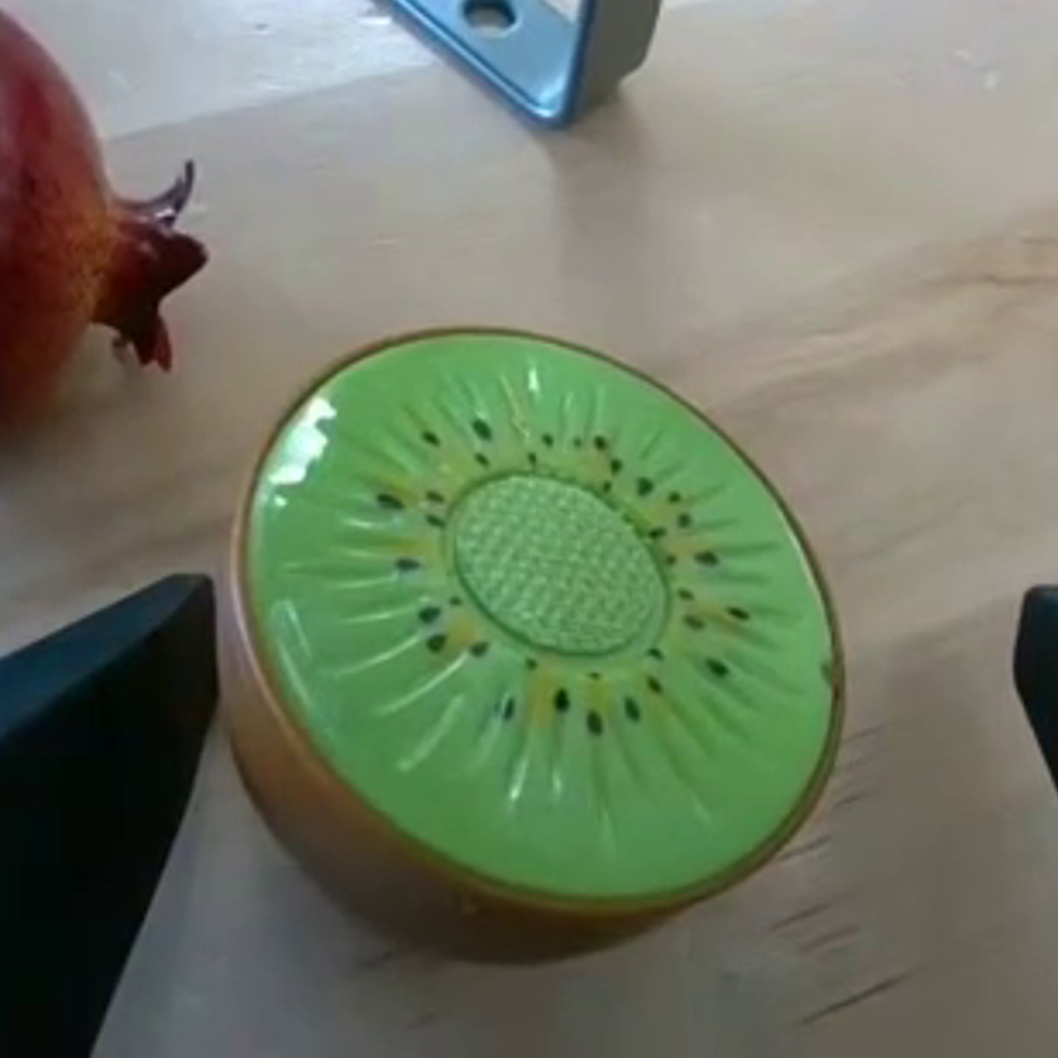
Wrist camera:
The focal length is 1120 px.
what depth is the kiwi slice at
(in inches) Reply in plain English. 3.1 inches or so.
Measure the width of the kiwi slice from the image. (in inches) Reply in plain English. I'd say 1.8 inches.
